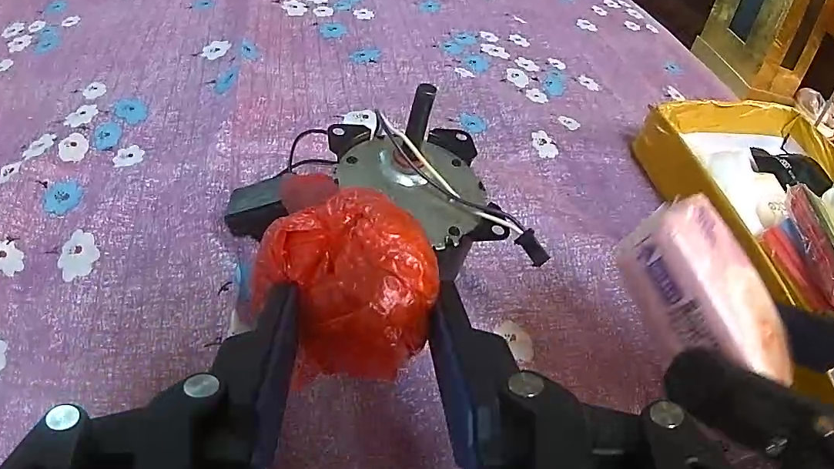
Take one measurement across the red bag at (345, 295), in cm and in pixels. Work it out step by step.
Real span ≈ 4.8 cm
Endpoints: (342, 191), (348, 374)
Apparent span = sqrt((348 - 342)^2 + (374 - 191)^2) = 183 px
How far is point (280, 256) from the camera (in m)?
0.120
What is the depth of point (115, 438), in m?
0.064
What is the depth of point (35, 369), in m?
0.145
